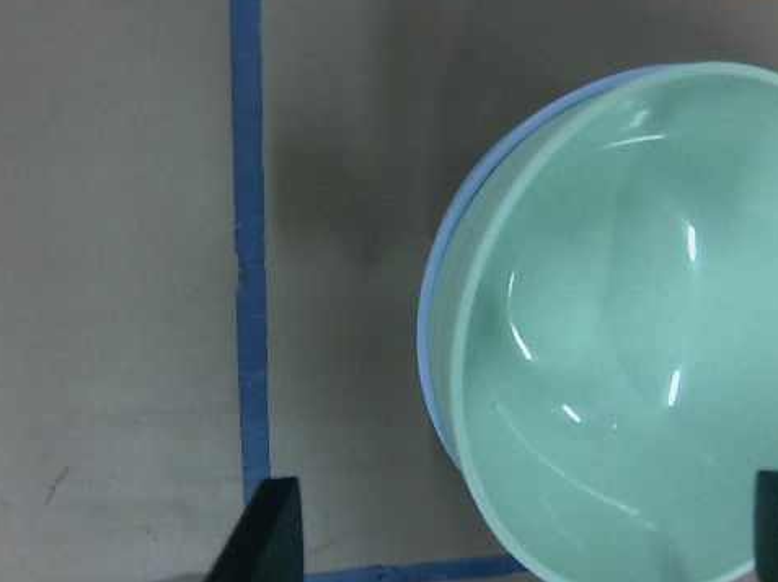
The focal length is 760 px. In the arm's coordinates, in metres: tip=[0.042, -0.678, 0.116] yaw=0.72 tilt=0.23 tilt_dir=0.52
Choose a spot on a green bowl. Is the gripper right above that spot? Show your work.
Green bowl: at (661, 292)
Going straight down, the gripper lands at: (425, 326)
Gap right in the image ~ 0.085 m
Gap up in the image ~ 0.011 m
Image right, in the arm's axes = (cos(yaw), sin(yaw)) = (cos(0.72), sin(0.72)) = (0.752, 0.659)
Image up, in the arm's axes = (-sin(yaw), cos(yaw)) = (-0.659, 0.752)
Move = gap right * image right + gap up * image up = 0.085 * (0.752, 0.659) + 0.011 * (-0.659, 0.752) = (0.057, 0.064) m
New position = tip + move = (0.042, -0.678) + (0.057, 0.064) = (0.099, -0.614) m
Length of the move = sqrt(0.057**2 + 0.064**2) = 0.086 m
Lined up (within 0.02 m)? 0.086 >= 0.02, so no
